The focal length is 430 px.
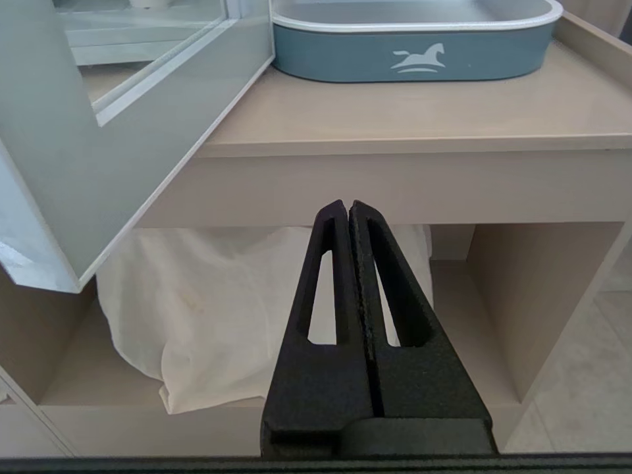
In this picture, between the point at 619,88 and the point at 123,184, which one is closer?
the point at 123,184

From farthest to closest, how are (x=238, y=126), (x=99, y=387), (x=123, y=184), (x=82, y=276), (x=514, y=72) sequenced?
(x=99, y=387), (x=514, y=72), (x=238, y=126), (x=123, y=184), (x=82, y=276)

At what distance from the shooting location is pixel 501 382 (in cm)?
72.9

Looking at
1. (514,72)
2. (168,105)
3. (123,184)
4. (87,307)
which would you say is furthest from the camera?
(87,307)

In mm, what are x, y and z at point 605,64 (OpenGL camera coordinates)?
(323, 192, -468)

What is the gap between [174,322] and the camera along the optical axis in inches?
26.62

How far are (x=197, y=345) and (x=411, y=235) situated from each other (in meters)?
0.387

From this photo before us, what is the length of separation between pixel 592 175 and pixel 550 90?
10.4 centimetres

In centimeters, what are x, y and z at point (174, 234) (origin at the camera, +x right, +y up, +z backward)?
(-20.0, 0.4, -59.1)

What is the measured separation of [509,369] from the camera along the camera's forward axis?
0.734 m

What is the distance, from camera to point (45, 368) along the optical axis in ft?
2.394

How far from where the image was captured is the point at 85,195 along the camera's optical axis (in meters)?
0.214

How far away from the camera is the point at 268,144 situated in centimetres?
37.2

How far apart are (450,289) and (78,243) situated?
2.591 feet

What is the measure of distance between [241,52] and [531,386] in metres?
0.636

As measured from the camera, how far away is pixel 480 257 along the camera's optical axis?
0.857m

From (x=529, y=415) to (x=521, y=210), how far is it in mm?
889

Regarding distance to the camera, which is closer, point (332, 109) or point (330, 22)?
point (332, 109)

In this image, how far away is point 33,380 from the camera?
70.4 cm

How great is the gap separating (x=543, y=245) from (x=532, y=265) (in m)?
0.045

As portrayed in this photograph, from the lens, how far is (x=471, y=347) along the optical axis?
78.1 cm

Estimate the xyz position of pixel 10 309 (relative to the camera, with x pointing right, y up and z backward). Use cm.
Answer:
(-48.3, -11.5, -65.4)

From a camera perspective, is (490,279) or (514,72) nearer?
(514,72)
